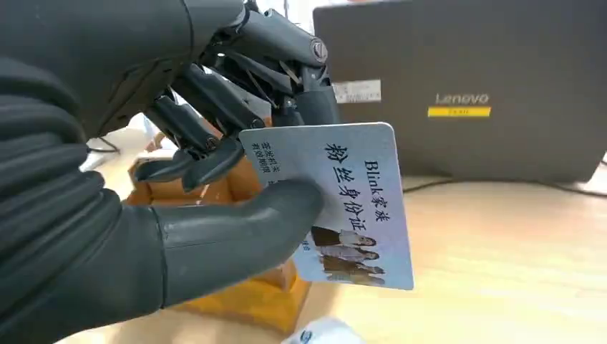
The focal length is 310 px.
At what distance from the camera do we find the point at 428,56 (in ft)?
1.14

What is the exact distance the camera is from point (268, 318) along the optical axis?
243 millimetres

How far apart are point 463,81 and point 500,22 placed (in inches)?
2.63

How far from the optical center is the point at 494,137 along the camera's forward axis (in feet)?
1.27

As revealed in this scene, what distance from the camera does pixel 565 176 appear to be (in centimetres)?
39.7

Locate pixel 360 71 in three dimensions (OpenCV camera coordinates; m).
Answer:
(0.063, -0.125, 0.376)

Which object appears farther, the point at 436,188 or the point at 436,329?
the point at 436,188

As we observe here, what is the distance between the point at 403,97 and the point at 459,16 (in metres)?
0.10

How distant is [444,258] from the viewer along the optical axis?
0.31 m

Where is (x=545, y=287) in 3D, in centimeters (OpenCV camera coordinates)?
(20.7, 9.9, 26.5)

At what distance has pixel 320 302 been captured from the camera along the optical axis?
27.0 centimetres

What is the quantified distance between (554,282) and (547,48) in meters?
0.23

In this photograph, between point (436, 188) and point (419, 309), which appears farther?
point (436, 188)

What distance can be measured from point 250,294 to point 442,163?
0.32m

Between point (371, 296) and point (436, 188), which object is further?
point (436, 188)

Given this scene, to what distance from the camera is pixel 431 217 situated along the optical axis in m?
0.37

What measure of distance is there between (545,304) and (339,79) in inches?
12.13

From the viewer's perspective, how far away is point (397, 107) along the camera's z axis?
394 millimetres

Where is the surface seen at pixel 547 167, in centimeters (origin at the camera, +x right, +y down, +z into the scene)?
(31.2, -0.8, 39.5)

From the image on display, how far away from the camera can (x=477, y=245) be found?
1.054 feet

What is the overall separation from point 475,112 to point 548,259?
18.0 centimetres
